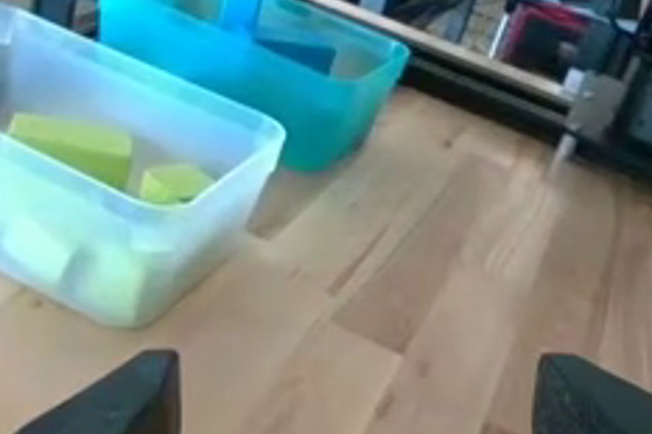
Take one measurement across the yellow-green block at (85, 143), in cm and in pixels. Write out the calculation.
Physical size: about 6.2 cm
Edge pixels: (21, 113), (130, 164)
Size in the image = sqrt((130 - 21)^2 + (164 - 113)^2) = 120 px
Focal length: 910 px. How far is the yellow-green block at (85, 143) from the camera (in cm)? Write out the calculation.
Depth = focal length * physical size / size in the image = 910 * 6.2 / 120 = 47.0 cm
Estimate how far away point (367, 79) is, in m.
0.551
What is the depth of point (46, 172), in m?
0.355
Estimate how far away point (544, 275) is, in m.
0.537
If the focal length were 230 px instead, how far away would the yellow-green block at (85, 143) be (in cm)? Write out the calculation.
Depth = focal length * physical size / size in the image = 230 * 6.2 / 120 = 11.9 cm
